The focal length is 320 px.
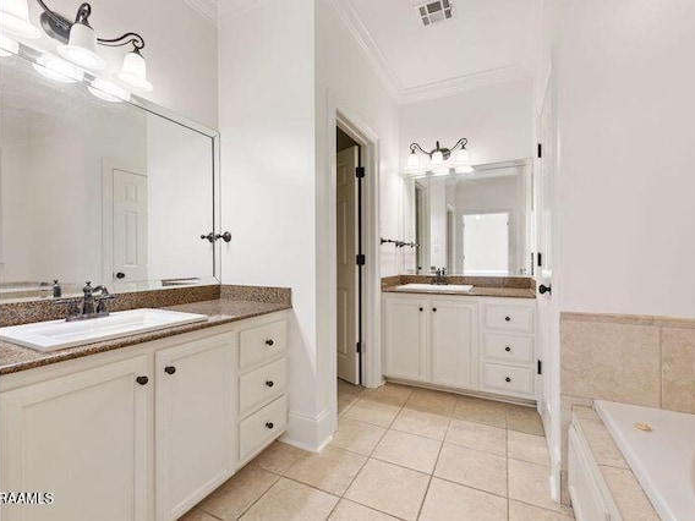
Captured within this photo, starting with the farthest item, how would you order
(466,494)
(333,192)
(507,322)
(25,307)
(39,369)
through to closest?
(507,322) → (333,192) → (466,494) → (25,307) → (39,369)

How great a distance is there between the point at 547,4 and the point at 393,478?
2.61m

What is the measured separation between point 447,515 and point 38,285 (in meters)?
2.01

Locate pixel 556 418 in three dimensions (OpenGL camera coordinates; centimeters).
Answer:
(97, -74, -154)

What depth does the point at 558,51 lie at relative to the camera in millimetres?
1431

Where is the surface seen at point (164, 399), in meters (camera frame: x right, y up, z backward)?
(-0.70, -0.53, -1.22)

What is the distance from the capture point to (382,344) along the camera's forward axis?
285cm

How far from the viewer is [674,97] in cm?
126

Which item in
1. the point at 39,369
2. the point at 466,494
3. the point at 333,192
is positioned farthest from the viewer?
the point at 333,192

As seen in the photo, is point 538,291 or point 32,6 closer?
point 32,6

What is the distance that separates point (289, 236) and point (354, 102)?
1.17 meters

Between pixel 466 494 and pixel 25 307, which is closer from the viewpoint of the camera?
pixel 25 307

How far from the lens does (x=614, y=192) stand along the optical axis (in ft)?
4.39

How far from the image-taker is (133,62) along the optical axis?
5.16 feet

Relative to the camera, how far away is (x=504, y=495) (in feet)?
5.00

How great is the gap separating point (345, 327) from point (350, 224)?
91 cm

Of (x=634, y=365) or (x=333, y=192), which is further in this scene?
(x=333, y=192)

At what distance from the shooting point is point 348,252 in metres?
2.85

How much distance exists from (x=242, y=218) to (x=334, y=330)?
931 mm

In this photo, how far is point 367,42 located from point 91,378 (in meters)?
2.66

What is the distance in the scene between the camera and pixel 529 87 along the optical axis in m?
2.83

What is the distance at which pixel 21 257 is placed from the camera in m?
1.29

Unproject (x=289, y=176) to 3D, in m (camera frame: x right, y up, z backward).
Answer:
(-0.35, 0.50, -1.90)
